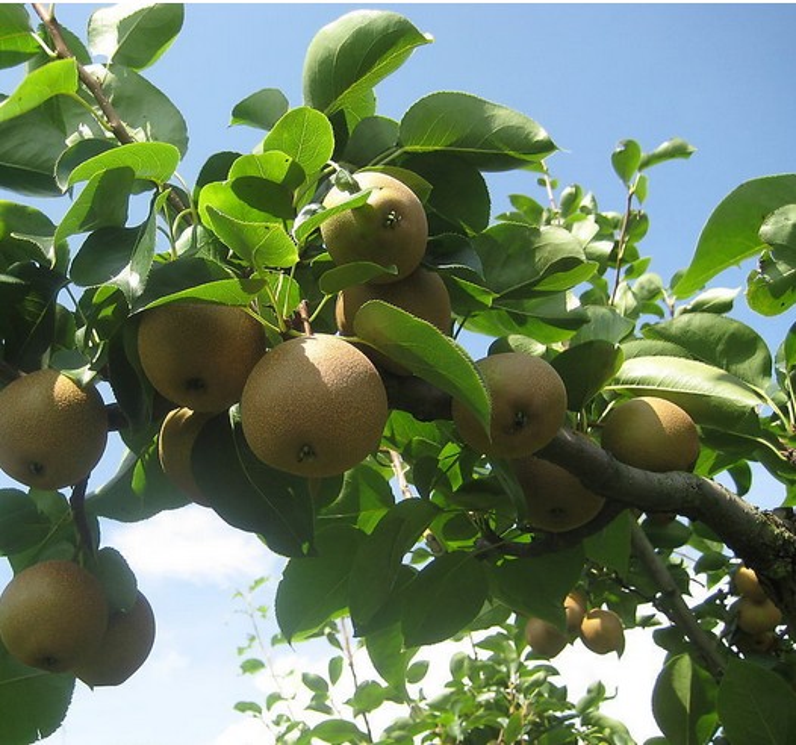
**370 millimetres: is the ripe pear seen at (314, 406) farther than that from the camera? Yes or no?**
yes

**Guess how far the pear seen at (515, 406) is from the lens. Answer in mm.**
826

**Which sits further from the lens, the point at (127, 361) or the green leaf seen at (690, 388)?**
green leaf seen at (690, 388)

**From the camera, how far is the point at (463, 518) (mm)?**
1024

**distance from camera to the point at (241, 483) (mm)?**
855

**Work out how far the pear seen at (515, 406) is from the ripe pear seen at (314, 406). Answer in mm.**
136

